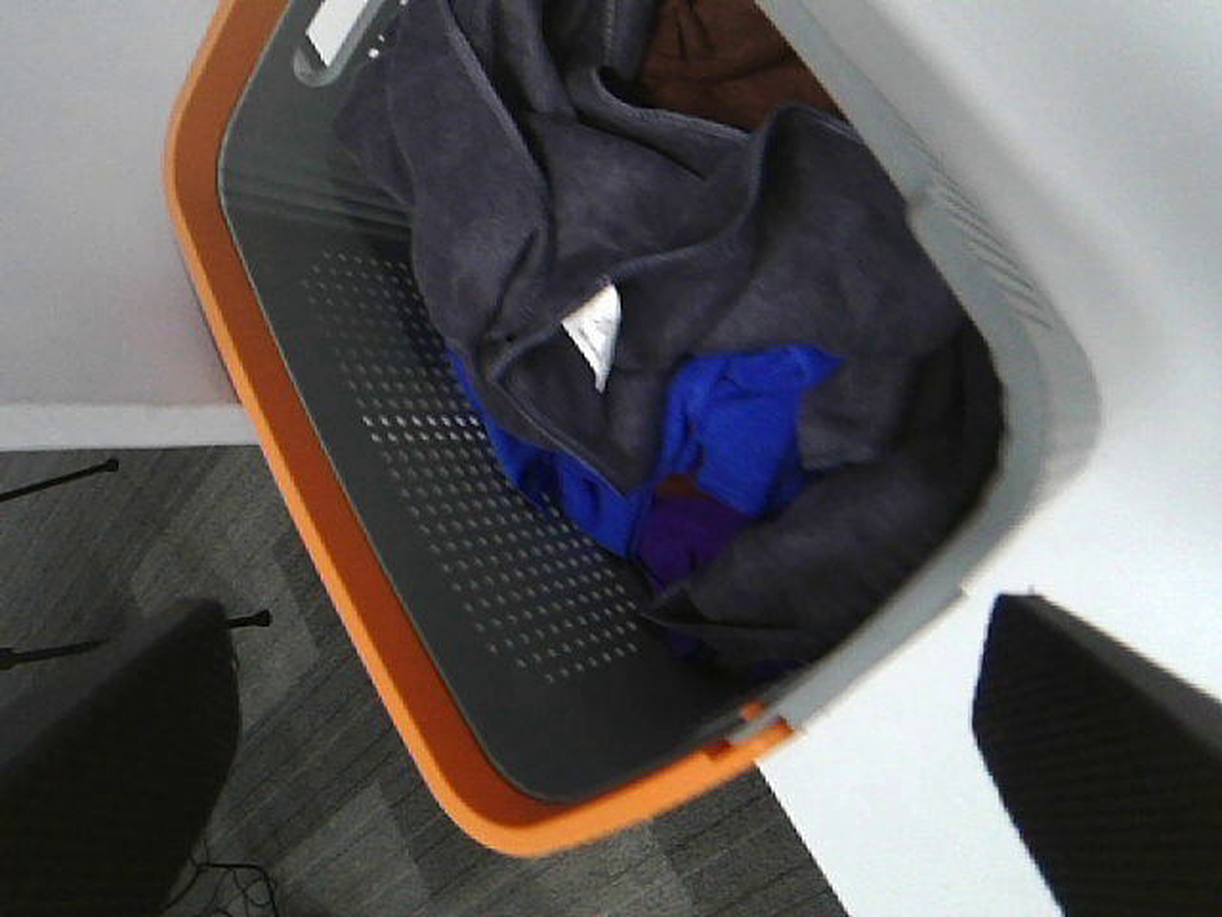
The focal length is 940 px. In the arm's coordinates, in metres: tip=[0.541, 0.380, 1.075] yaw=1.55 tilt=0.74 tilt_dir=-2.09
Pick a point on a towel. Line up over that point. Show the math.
Towel: pixel (518, 172)
Spot straight below the gripper: (961, 537)
Error right in the image ≈ -0.230 m
Error up in the image ≈ 0.134 m
Image right, in the arm's axes = (cos(yaw), sin(yaw)) = (cos(1.55), sin(1.55)) = (0.021, 1.000)
Image up, in the arm's axes = (-sin(yaw), cos(yaw)) = (-1.000, 0.021)
Move = error right · image right + error up · image up = -0.230 · (0.021, 1.000) + 0.134 · (-1.000, 0.021) = (-0.139, -0.227) m
Goal = tip + move = (0.541, 0.380) + (-0.139, -0.227) = (0.402, 0.153) m
Length of the move = √((-0.139)² + (-0.227)²) = 0.266 m
Lined up before the move (within 0.02 m)? 0.266 ≥ 0.02, so no
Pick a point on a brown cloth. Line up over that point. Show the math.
Brown cloth: pixel (726, 58)
Spot straight below the gripper: (961, 537)
Error right in the image ≈ -0.161 m
Error up in the image ≈ 0.192 m
Image right, in the arm's axes = (cos(yaw), sin(yaw)) = (cos(1.55), sin(1.55)) = (0.021, 1.000)
Image up, in the arm's axes = (-sin(yaw), cos(yaw)) = (-1.000, 0.021)
Move = error right · image right + error up · image up = -0.161 · (0.021, 1.000) + 0.192 · (-1.000, 0.021) = (-0.195, -0.157) m
Goal = tip + move = (0.541, 0.380) + (-0.195, -0.157) = (0.346, 0.223) m
Length of the move = √((-0.195)² + (-0.157)²) = 0.250 m
Lined up before the move (within 0.02 m)? 0.250 ≥ 0.02, so no
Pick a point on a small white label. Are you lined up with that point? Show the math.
Small white label: pixel (594, 339)
Spot straight below the gripper: (961, 537)
Error right in the image ≈ -0.158 m
Error up in the image ≈ 0.055 m
Image right, in the arm's axes = (cos(yaw), sin(yaw)) = (cos(1.55), sin(1.55)) = (0.021, 1.000)
Image up, in the arm's axes = (-sin(yaw), cos(yaw)) = (-1.000, 0.021)
Move = error right · image right + error up · image up = -0.158 · (0.021, 1.000) + 0.055 · (-1.000, 0.021) = (-0.058, -0.157) m
Goal = tip + move = (0.541, 0.380) + (-0.058, -0.157) = (0.483, 0.223) m
Length of the move = √((-0.058)² + (-0.157)²) = 0.167 m
Lined up (within 0.02 m)? 0.167 ≥ 0.02, so no
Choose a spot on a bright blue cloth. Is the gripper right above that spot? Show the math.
Bright blue cloth: pixel (736, 430)
Spot straight below the gripper: (961, 537)
Error right in the image ≈ -0.133 m
Error up in the image ≈ 0.018 m
Image right, in the arm's axes = (cos(yaw), sin(yaw)) = (cos(1.55), sin(1.55)) = (0.021, 1.000)
Image up, in the arm's axes = (-sin(yaw), cos(yaw)) = (-1.000, 0.021)
Move = error right · image right + error up · image up = -0.133 · (0.021, 1.000) + 0.018 · (-1.000, 0.021) = (-0.021, -0.133) m
Goal = tip + move = (0.541, 0.380) + (-0.021, -0.133) = (0.520, 0.247) m
Length of the move = √((-0.021)² + (-0.133)²) = 0.135 m
Lined up (within 0.02 m)? 0.135 ≥ 0.02, so no
